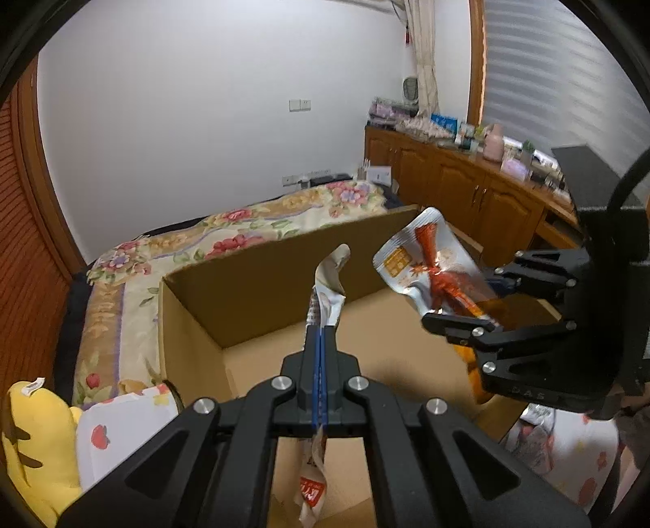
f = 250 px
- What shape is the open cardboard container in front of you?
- It is rectangular, with straight upright sides.
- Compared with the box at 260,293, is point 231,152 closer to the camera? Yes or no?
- No
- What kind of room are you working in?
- It looks like a bedroom, with floral bedding and a row of wooden cabinets.
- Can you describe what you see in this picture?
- My black gripper is holding a thin blue-and-white wrapped item over an open cardboard box, while another black gripper on the right holds a shiny packet with orange markings, in a room with floral bedding and wooden cabinets.
